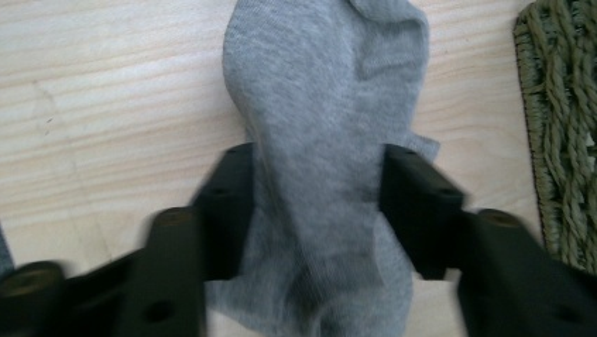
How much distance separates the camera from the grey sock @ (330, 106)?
111 millimetres

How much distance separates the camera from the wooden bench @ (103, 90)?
121 millimetres

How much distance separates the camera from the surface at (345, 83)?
113 millimetres

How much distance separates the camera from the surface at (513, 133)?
143 millimetres

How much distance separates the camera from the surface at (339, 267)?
110 millimetres

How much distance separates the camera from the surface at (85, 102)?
121 millimetres

